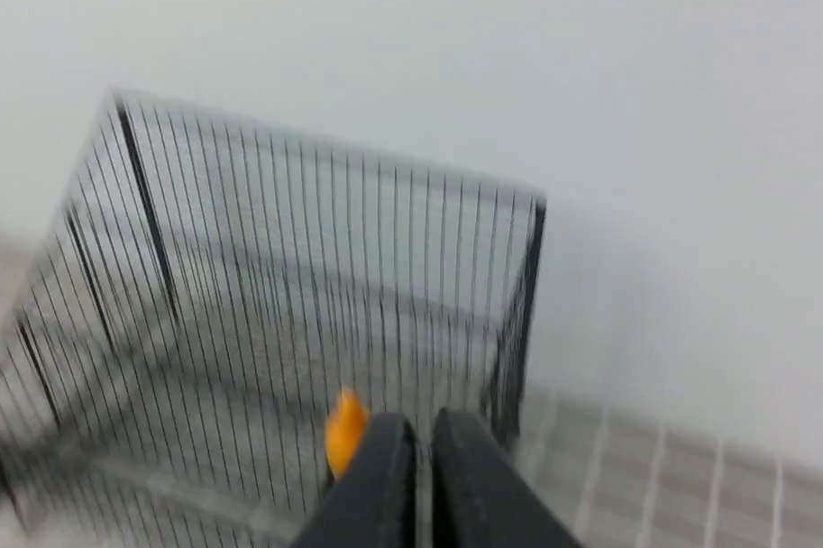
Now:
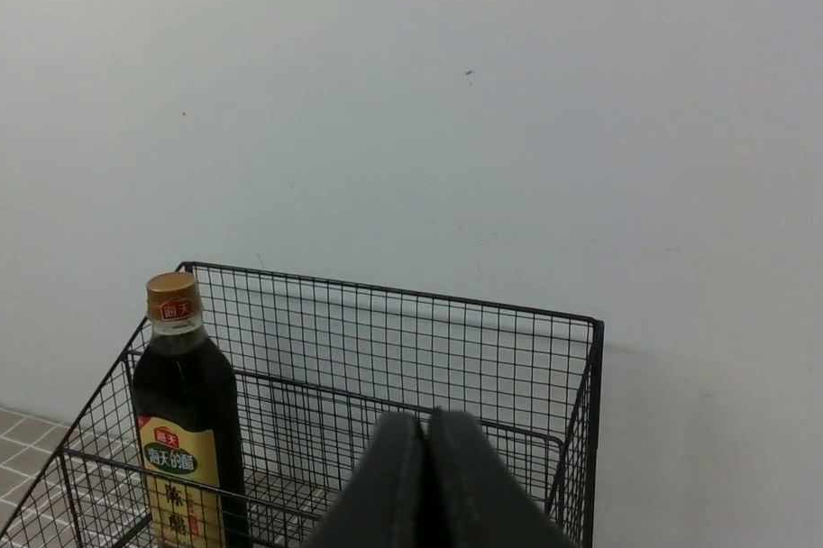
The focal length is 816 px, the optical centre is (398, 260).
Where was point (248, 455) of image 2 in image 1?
[200, 291]
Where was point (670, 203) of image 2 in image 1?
[617, 87]
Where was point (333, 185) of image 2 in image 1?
[272, 42]
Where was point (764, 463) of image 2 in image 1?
[681, 317]
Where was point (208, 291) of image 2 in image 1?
[147, 138]
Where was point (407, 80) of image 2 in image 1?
out of view
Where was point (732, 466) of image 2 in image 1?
[652, 318]
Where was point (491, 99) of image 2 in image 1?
out of view
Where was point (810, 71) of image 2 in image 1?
out of view
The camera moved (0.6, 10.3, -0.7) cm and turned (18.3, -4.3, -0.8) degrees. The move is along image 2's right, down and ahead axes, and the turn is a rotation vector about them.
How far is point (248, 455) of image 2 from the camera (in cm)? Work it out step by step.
In image 1: (200, 291)
Lens distortion: small
Without the rotation = (200, 291) rotated by (-18.3, 4.3, 0.8) degrees = (251, 559)
Disparity in y = 559 - 455 = 104 px
Pixels from centre = 559 - 260 = 299 px
Depth = (focal length * move down - pixels from centre * move ahead) / disparity = (816 * 10.3 - 299 * (-0.7)) / 104 = (8404.8 - (-209.3)) / 104 = 8614.1 / 104 = 82.8 cm
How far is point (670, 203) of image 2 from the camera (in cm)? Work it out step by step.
In image 1: (617, 87)
Lens distortion: small
Without the rotation = (617, 87) rotated by (-18.3, 4.3, 0.8) degrees = (681, 353)
Disparity in y = 353 - 203 = 150 px
Pixels from centre = 353 - 260 = 93 px
Depth = (focal length * move down - pixels from centre * move ahead) / disparity = (816 * 10.3 - 93 * (-0.7)) / 150 = (8404.8 - (-65.1)) / 150 = 8469.9 / 150 = 56.5 cm
